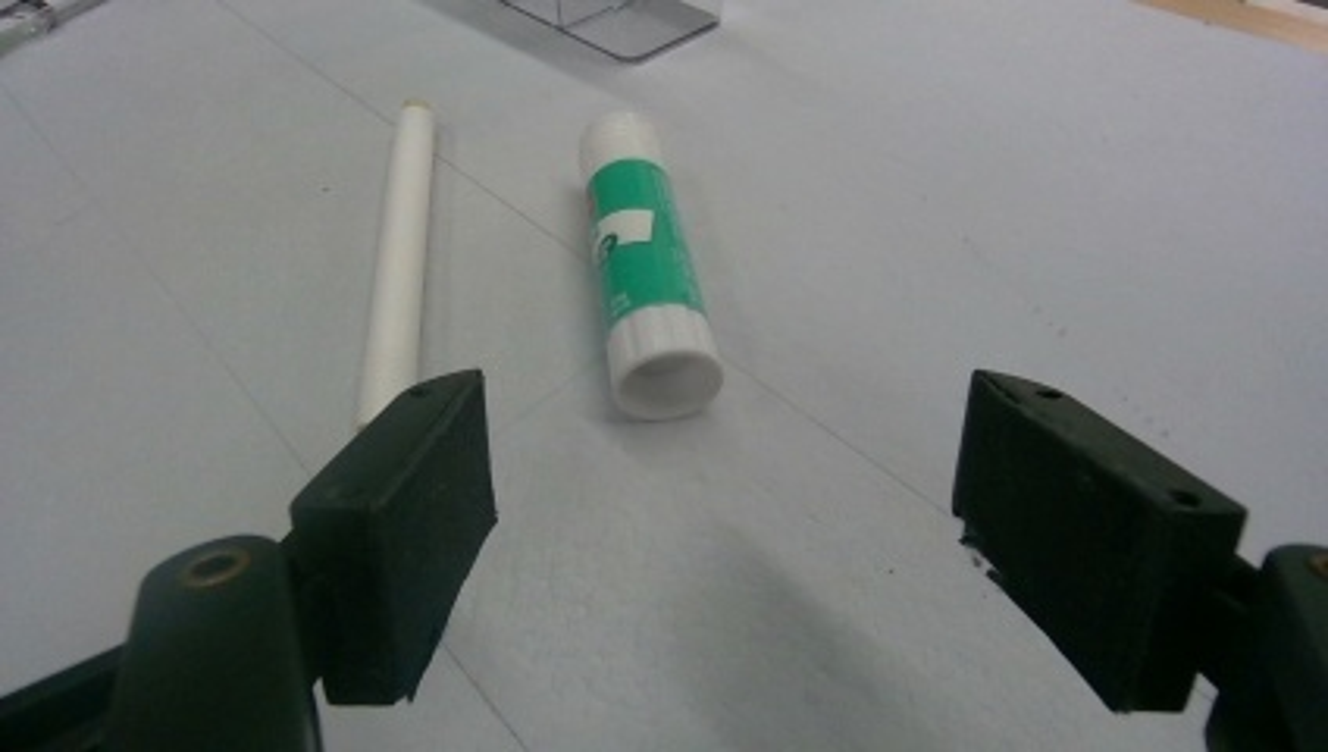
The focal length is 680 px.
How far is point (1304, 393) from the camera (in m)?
0.167
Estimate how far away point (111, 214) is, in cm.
21.2
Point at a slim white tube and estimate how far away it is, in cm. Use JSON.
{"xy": [389, 374], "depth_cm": 16.0}
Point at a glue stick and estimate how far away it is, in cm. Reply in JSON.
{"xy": [665, 371], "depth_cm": 14.8}
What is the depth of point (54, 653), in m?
0.126
